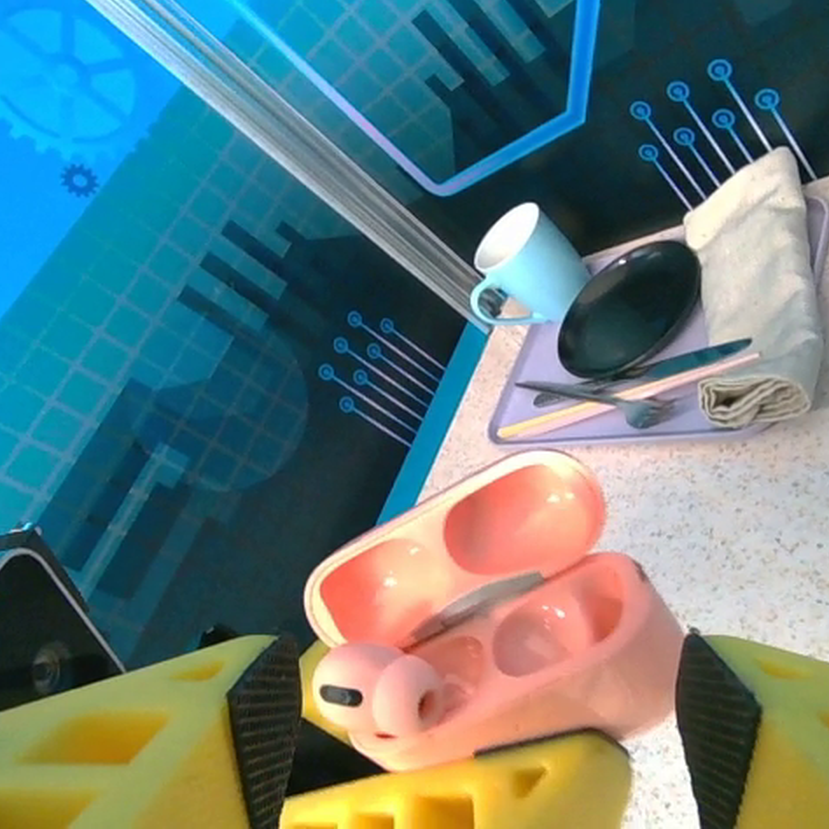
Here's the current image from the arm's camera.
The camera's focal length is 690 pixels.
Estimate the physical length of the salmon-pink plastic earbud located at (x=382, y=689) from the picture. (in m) 0.021 metres
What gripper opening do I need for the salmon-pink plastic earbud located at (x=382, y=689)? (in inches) 0.5 inches
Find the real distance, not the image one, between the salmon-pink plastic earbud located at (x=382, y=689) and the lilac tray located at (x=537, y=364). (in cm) 59.4 centimetres
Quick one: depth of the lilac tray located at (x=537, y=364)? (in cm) 69.1 centimetres
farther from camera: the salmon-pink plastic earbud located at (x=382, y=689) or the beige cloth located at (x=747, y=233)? the beige cloth
